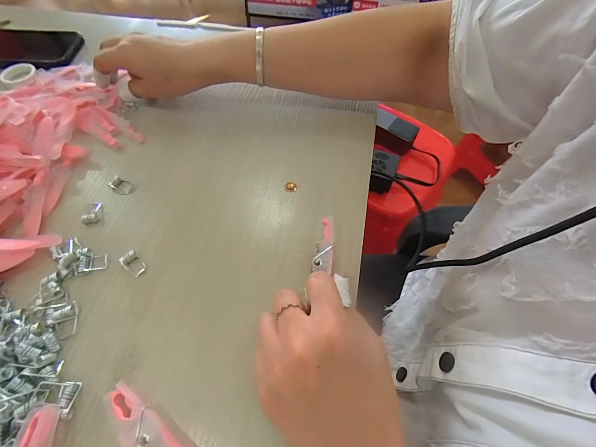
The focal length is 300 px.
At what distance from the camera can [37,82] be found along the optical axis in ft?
1.203

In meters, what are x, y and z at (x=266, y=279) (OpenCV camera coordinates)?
(-0.027, 0.047, 0.253)

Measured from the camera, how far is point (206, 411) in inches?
7.99

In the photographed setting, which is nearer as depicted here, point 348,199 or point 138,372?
point 138,372

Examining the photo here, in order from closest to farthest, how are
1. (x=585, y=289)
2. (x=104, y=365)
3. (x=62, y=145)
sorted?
(x=585, y=289)
(x=104, y=365)
(x=62, y=145)

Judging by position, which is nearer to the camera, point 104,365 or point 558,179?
point 558,179

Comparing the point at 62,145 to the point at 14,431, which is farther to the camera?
the point at 62,145

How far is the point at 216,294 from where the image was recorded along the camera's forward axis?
247 millimetres

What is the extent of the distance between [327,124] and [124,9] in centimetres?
263.2

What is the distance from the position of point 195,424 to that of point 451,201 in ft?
3.772

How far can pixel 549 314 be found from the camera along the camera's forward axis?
0.182 meters

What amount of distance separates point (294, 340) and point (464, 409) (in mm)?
127

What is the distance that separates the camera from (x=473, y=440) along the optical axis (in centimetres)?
18.0

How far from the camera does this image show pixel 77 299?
24.0 centimetres

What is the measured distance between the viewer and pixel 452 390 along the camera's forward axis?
0.691 ft

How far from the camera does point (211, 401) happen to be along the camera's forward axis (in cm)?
20.7

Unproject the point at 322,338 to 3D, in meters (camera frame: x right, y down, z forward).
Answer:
(0.014, 0.064, 0.165)

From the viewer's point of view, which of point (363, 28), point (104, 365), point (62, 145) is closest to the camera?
point (104, 365)

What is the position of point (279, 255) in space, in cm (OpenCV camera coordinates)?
(-1.7, 2.8, 26.2)

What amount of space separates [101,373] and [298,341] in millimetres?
154

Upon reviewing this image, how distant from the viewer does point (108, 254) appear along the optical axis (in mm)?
260

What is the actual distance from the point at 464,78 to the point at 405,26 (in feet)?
0.243

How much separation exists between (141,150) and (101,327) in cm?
18.4
